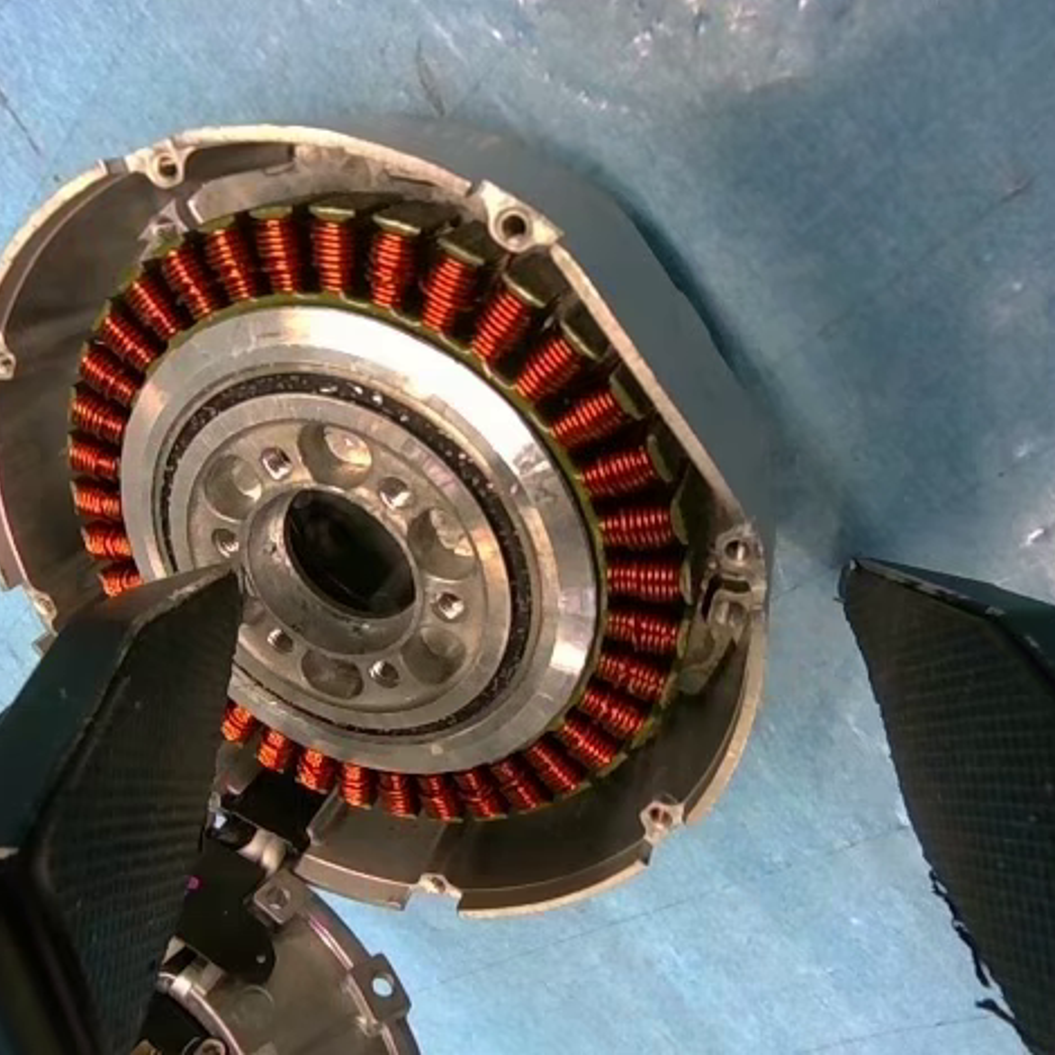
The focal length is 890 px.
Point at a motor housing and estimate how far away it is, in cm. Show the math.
Location: (363, 525)
Edge pixels: (83, 174), (716, 792)
Span in the image = sqrt((716 - 83)^2 + (792 - 174)^2) = 885 px
Real span ≈ 9.2 cm
Depth = focal length * real span / span in the image = 890 * 9.2 / 885 = 9.3 cm
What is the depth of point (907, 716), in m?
0.092
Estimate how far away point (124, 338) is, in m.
0.098
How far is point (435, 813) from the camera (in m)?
0.117
